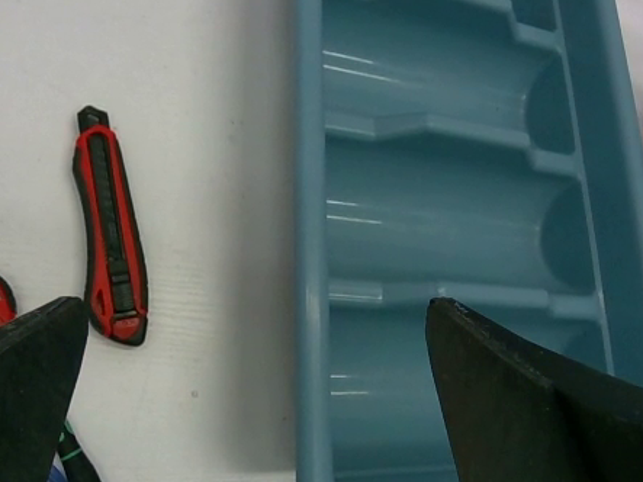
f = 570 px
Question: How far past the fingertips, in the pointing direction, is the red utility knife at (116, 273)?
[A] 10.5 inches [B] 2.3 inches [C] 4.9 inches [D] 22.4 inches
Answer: [C]

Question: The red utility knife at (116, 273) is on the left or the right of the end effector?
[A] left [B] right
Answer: [A]

